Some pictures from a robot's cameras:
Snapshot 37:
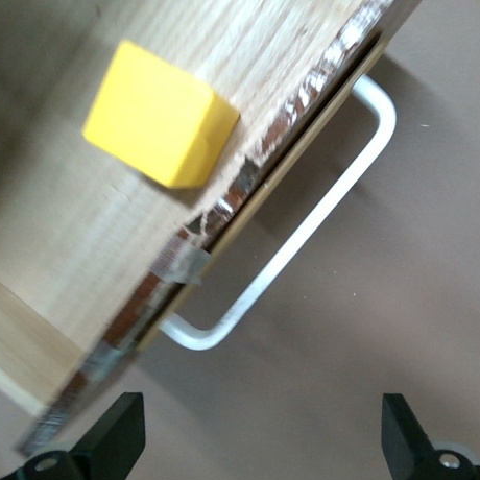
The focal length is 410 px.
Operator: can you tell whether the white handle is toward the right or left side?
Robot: Right
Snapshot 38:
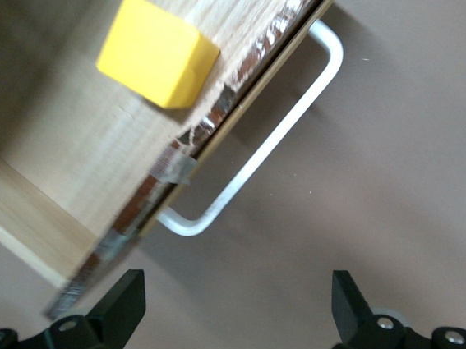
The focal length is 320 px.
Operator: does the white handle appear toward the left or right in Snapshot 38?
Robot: Right
